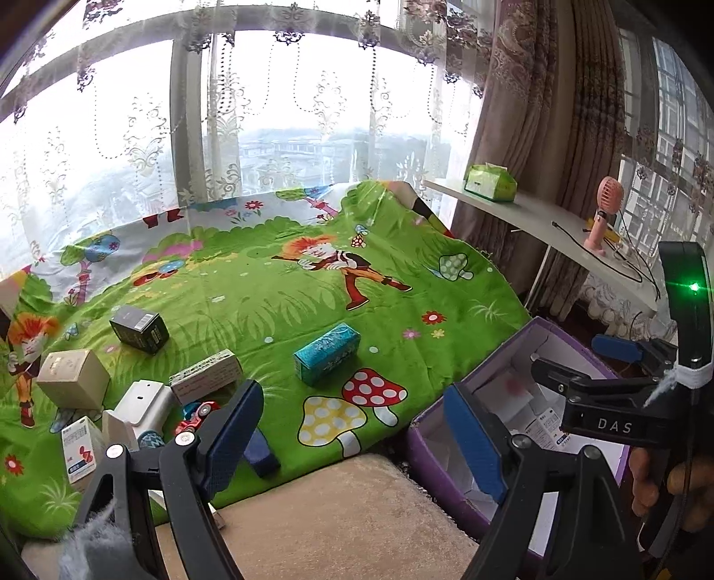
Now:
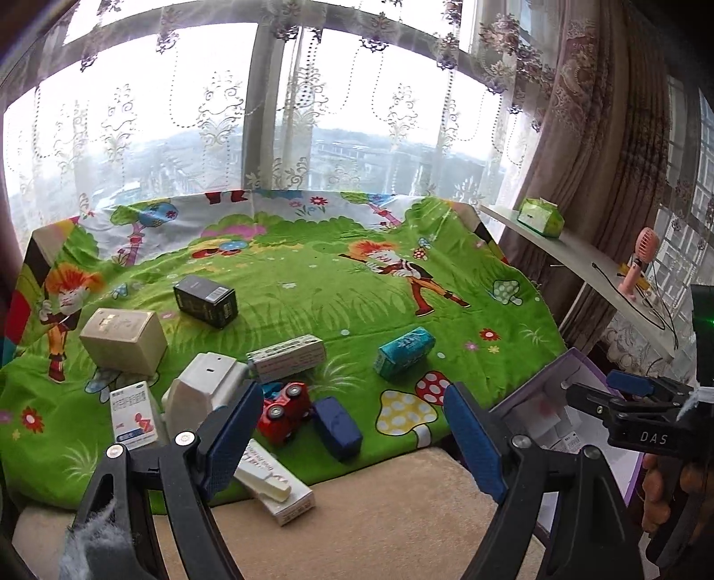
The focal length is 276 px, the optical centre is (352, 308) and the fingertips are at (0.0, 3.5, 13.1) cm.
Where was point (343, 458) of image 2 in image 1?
[263, 475]
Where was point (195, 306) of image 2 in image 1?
[129, 336]
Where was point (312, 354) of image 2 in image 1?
[226, 370]
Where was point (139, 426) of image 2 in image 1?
[83, 458]
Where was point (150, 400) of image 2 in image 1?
[91, 433]
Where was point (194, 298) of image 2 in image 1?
[126, 329]
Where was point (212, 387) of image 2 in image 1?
[139, 414]
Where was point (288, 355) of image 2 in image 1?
[203, 374]
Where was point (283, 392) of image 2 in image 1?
[196, 413]
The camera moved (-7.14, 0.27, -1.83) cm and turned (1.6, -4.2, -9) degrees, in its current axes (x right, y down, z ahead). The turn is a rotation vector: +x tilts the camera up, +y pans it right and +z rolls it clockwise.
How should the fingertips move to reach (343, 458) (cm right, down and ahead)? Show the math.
Same point in image 1: (263, 475)
Lens distortion: too large to triangulate
Depth ≈ 20.2 cm
Right of the camera ≈ -0.7 cm
Down from the camera ≈ 12.3 cm
Offset = (right, down, depth) − fingertips = (-0.7, 12.3, 20.2) − (0.0, 3.5, 13.1) = (-0.7, 8.8, 7.1) cm
Between the fingers? no
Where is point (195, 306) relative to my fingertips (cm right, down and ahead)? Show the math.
Same point in image 1: (129, 336)
Lens distortion: too large to triangulate
Depth ≈ 30.2 cm
Right of the camera ≈ -19.4 cm
Down from the camera ≈ -0.2 cm
Offset = (right, down, depth) − fingertips = (-19.4, -0.2, 30.2) − (0.0, 3.5, 13.1) = (-19.4, -3.7, 17.1) cm
Between the fingers? no
